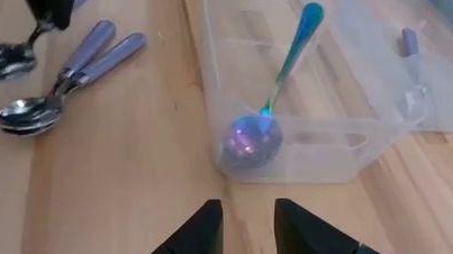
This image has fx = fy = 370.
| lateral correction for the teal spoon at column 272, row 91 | right |
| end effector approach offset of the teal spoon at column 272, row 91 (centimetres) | 24.3 |
